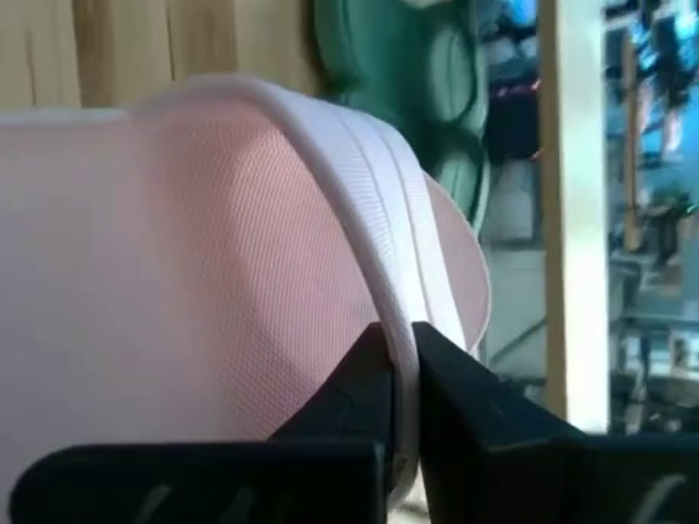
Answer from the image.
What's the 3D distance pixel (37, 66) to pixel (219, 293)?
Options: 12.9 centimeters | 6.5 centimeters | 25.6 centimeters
12.9 centimeters
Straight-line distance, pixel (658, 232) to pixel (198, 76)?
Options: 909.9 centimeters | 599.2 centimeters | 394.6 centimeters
394.6 centimeters
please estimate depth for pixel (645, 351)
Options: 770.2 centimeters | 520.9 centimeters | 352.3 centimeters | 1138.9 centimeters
352.3 centimeters
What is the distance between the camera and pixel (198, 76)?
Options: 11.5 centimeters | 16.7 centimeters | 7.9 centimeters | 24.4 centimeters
24.4 centimeters
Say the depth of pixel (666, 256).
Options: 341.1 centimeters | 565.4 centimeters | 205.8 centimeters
341.1 centimeters
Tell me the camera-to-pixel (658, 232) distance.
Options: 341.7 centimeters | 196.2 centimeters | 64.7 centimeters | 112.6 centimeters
341.7 centimeters
